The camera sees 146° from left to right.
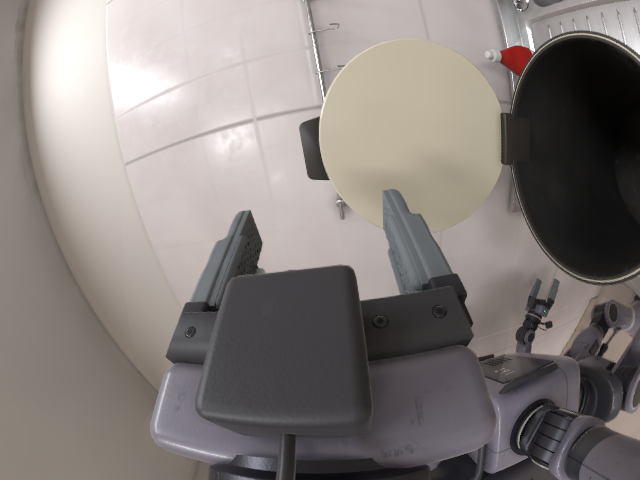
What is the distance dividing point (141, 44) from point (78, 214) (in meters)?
0.689

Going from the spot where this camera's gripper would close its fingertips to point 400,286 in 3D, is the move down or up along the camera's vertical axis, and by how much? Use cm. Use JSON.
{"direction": "down", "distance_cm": 3.6}

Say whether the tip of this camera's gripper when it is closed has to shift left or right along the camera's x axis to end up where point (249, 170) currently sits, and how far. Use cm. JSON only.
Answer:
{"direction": "left", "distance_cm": 17.6}

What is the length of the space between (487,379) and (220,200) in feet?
2.560

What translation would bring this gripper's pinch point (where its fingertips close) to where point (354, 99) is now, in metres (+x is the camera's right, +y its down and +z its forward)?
(0.039, -0.141, 0.088)

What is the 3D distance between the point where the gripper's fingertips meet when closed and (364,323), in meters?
0.099

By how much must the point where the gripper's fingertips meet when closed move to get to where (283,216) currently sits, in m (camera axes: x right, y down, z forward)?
(-0.095, -0.048, 0.493)

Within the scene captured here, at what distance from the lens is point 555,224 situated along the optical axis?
0.748 feet

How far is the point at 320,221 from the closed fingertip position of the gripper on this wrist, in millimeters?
497

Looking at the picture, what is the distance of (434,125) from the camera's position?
0.827 feet

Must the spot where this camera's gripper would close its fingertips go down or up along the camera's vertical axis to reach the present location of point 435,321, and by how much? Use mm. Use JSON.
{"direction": "down", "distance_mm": 37}

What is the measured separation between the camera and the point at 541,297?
2.519ft

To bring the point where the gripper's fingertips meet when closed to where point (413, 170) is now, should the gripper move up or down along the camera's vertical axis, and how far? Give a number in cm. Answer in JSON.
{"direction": "up", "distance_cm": 6.9}

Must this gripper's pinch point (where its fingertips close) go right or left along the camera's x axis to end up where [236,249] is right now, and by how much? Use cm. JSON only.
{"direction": "left", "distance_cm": 4.1}

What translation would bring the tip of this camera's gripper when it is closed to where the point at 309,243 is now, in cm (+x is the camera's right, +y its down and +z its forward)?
(-2.8, 2.3, 52.5)

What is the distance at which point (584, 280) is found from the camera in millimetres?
147

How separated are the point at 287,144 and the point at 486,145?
0.440 metres

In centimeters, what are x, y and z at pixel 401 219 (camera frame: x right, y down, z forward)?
(4.0, -1.0, 11.9)

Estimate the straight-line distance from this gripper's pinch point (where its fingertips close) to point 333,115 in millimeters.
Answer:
158

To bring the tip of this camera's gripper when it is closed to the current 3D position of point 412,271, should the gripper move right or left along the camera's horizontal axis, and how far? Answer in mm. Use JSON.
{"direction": "right", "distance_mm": 37}
